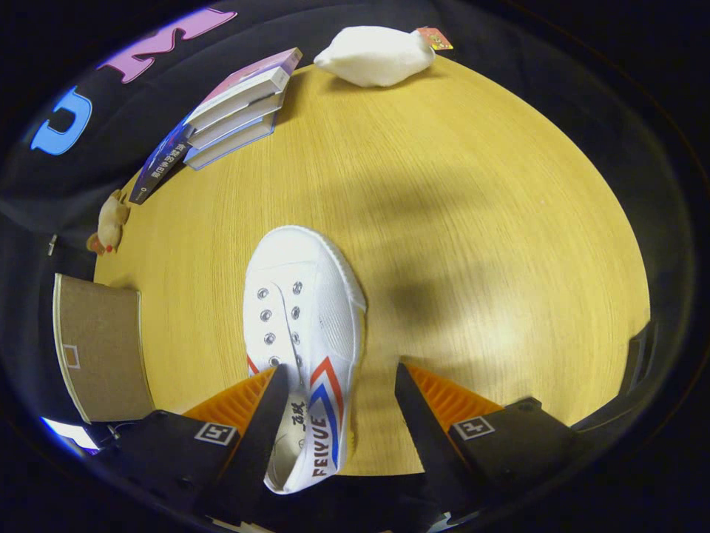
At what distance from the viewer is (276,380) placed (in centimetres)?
12.8

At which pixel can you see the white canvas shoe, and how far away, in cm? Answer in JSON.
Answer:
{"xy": [303, 333], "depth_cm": 15.1}

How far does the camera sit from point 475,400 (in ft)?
0.295

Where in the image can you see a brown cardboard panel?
(102,352)

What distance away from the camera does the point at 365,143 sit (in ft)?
0.756

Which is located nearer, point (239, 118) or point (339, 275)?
point (339, 275)

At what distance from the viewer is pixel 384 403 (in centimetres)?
15.7

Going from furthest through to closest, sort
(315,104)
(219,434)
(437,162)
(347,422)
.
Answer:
(315,104) → (437,162) → (347,422) → (219,434)

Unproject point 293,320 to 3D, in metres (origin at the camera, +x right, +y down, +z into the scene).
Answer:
(-0.042, 0.042, 0.157)

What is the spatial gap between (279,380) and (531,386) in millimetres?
185

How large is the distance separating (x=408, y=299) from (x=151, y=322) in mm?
381

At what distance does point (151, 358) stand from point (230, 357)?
0.211 metres

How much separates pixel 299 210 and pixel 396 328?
0.508ft

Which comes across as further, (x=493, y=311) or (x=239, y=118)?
(x=239, y=118)

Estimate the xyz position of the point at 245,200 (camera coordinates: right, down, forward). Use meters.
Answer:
(-0.129, -0.091, 0.260)

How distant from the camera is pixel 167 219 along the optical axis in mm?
319

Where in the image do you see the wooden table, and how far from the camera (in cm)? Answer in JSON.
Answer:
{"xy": [468, 222], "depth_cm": 17.6}

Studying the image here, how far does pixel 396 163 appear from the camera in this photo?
21.2 cm

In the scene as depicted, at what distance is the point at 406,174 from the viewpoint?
0.674 ft

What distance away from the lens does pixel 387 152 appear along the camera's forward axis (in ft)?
0.717
